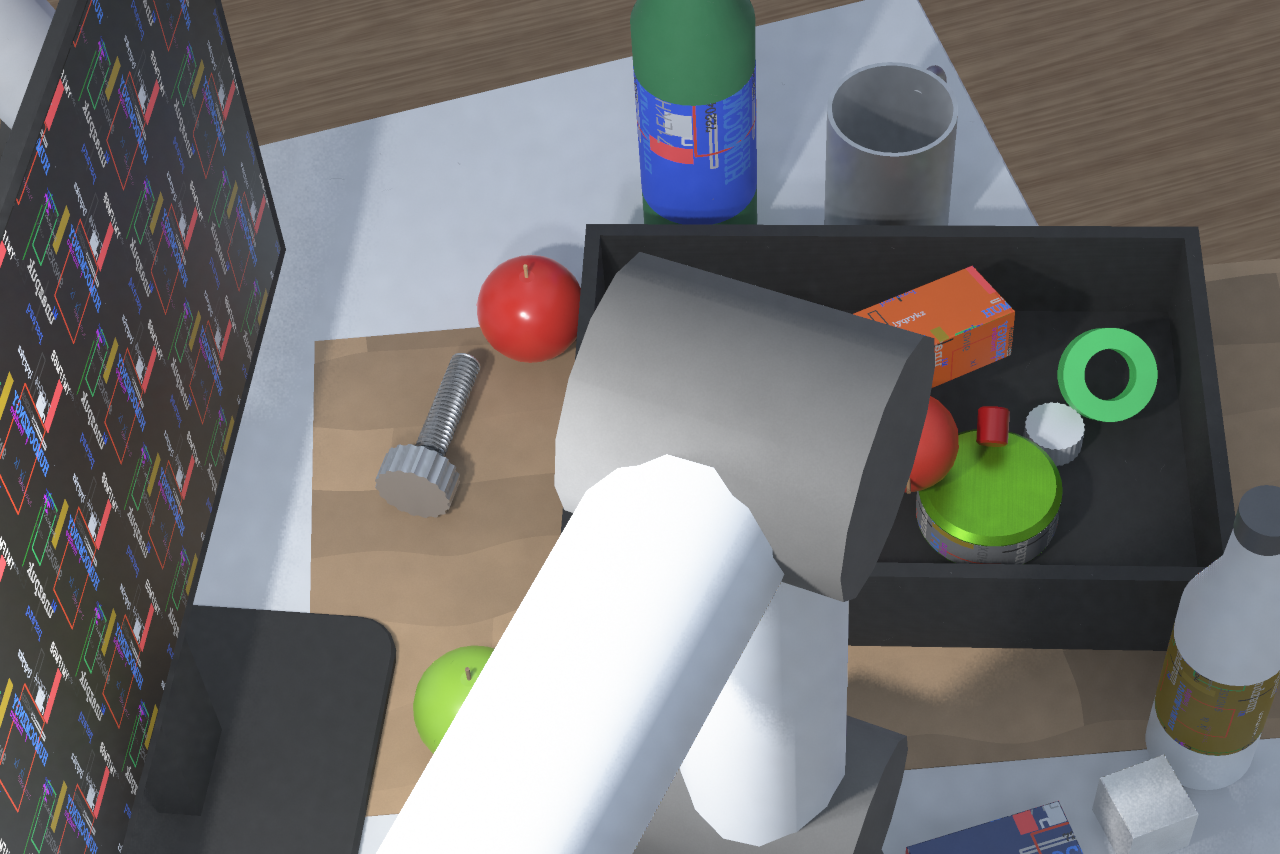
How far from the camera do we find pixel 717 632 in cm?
80.6

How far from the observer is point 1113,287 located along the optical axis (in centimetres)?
145.3

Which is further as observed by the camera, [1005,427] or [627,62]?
[627,62]

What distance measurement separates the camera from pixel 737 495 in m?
0.808

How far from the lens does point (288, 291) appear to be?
1521mm

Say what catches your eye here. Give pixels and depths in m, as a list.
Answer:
- cap (1056,431): 1.397 m

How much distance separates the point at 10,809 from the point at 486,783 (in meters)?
0.284

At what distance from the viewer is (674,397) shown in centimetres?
81.1

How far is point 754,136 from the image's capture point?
1.458 metres

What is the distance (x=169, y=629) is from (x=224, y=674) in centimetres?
17.0

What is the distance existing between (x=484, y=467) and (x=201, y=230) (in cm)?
30.3

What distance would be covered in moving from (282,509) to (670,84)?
0.353 m

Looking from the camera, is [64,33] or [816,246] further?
[816,246]

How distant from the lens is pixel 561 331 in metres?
1.436

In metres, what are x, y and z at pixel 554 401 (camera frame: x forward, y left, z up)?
(1.454, 0.054, 0.016)

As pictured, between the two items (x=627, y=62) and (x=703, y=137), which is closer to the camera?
(x=703, y=137)

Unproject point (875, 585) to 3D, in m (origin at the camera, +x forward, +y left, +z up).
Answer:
(1.284, -0.132, -0.089)

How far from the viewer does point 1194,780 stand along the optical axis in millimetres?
1265
